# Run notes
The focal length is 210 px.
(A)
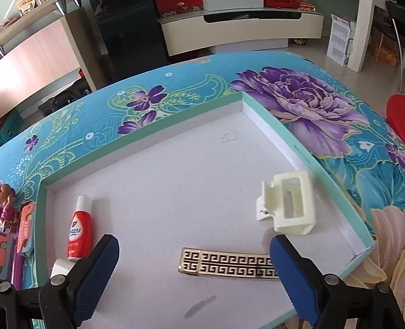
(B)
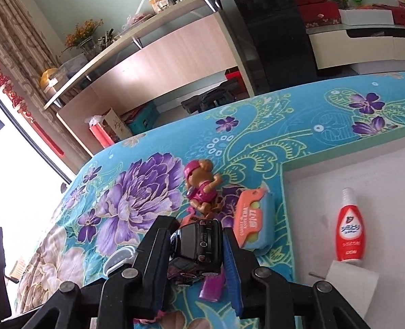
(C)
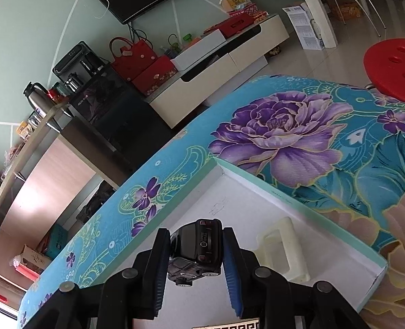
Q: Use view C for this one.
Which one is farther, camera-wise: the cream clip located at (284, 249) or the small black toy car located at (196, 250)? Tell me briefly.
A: The cream clip is further away.
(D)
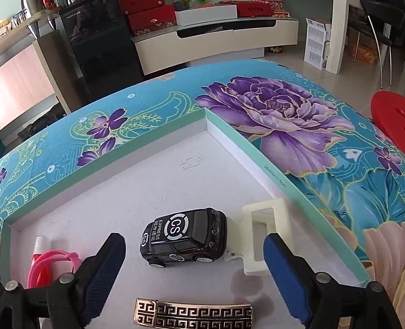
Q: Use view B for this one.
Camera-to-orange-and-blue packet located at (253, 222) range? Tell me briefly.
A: 189 mm, roughly.
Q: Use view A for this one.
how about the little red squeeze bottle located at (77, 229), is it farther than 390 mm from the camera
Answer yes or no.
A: no
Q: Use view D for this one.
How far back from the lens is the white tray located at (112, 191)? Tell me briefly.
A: Depth: 203 mm.
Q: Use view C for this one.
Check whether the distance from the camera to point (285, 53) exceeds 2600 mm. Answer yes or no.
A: no
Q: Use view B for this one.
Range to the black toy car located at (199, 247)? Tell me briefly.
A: About 103 mm.
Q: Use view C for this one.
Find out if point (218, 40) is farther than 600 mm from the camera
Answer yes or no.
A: yes
